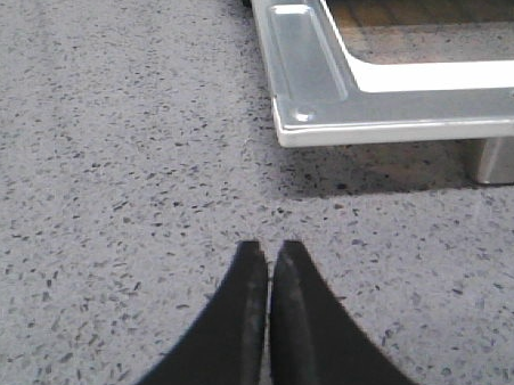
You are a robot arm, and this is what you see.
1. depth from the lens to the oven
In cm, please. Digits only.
28.3
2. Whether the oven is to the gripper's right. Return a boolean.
true
